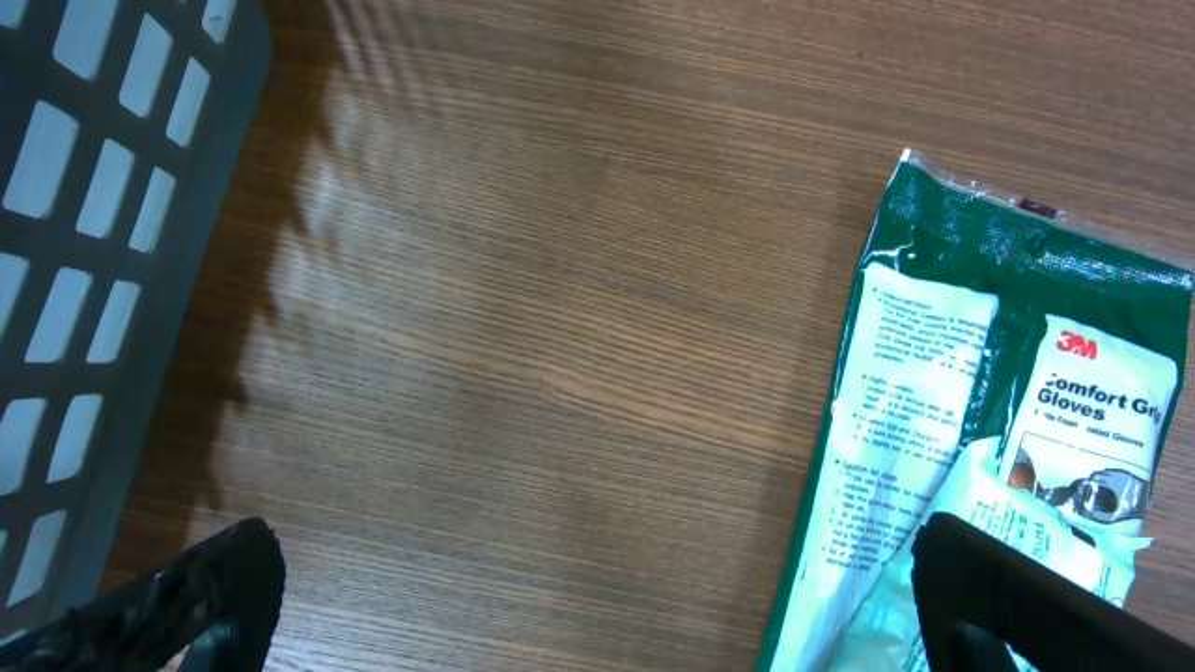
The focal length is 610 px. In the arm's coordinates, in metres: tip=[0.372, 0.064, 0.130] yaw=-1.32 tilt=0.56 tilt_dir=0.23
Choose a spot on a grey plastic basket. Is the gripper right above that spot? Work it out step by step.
Grey plastic basket: pixel (131, 73)
Spot straight below the gripper: (590, 460)
Offset right in the image ≈ -0.126 m
Offset up in the image ≈ 0.111 m
Image right, in the arm's axes = (cos(yaw), sin(yaw)) = (cos(-1.32), sin(-1.32)) = (0.248, -0.969)
Image up, in the arm's axes = (-sin(yaw), cos(yaw)) = (0.969, 0.248)
Move = offset right × image right + offset up × image up = -0.126 × (0.248, -0.969) + 0.111 × (0.969, 0.248) = (0.076, 0.150) m
New position = tip + move = (0.372, 0.064) + (0.076, 0.150) = (0.448, 0.214) m
Distance to move = √(0.076² + 0.150²) = 0.168 m
Lined up (within 0.02 m)? 0.168 ≥ 0.02, so no
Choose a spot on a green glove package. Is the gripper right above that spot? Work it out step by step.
Green glove package: pixel (1014, 348)
Spot straight below the gripper: (590, 460)
Offset right in the image ≈ 0.164 m
Offset up in the image ≈ 0.045 m
Image right, in the arm's axes = (cos(yaw), sin(yaw)) = (cos(-1.32), sin(-1.32)) = (0.248, -0.969)
Image up, in the arm's axes = (-sin(yaw), cos(yaw)) = (0.969, 0.248)
Move = offset right × image right + offset up × image up = 0.164 × (0.248, -0.969) + 0.045 × (0.969, 0.248) = (0.084, -0.148) m
New position = tip + move = (0.372, 0.064) + (0.084, -0.148) = (0.456, -0.084) m
Distance to move = √(0.084² + (-0.148)²) = 0.170 m
Lined up (within 0.02 m)? 0.170 ≥ 0.02, so no
